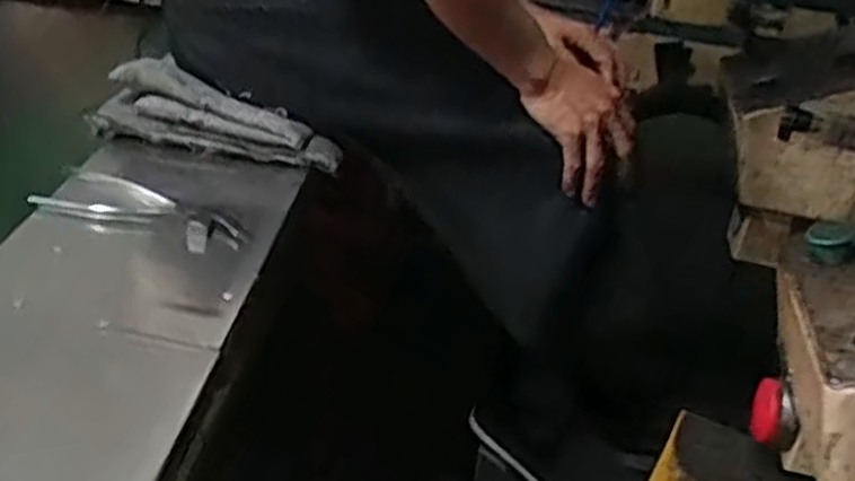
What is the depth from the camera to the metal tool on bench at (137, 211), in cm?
85.3
